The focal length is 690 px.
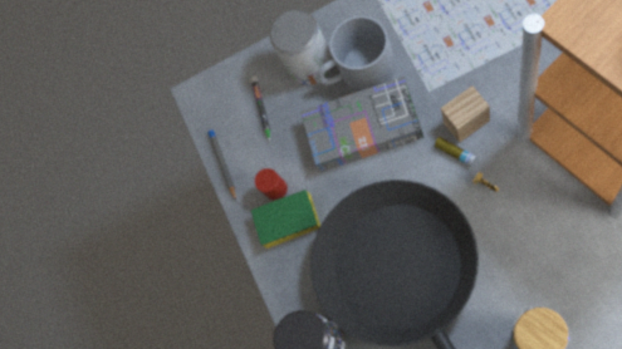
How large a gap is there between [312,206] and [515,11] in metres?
0.445

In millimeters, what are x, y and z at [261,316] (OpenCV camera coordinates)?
(-129, 379, 1853)

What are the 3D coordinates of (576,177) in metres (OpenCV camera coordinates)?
(0.384, 0.004, 0.973)

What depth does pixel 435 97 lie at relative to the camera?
3.528ft

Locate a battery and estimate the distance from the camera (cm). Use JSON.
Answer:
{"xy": [455, 151], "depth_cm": 102.0}

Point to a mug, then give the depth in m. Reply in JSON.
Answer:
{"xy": [360, 50], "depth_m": 1.130}

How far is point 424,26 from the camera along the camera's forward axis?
111.8cm

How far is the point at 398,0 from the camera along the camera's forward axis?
114.5cm

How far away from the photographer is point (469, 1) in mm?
1112

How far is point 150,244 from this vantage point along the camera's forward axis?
6.582ft

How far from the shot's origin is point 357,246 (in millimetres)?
1028

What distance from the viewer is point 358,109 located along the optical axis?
3.478 feet

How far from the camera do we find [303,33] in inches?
41.03

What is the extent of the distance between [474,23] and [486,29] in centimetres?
2.3

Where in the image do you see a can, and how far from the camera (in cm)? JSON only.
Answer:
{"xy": [308, 340], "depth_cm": 89.5}
